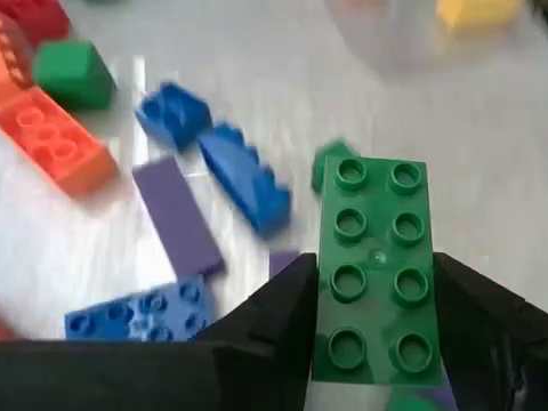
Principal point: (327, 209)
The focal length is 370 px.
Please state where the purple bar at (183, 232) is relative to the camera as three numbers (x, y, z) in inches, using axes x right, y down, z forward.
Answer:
[-3.1, 0.5, 7.8]
